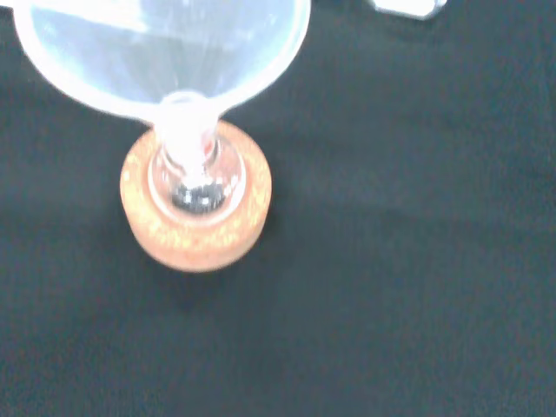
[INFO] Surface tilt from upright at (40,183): 90 degrees
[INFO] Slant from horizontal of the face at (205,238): 8 degrees
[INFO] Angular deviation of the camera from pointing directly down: 24 degrees
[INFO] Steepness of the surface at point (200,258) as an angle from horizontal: 84 degrees
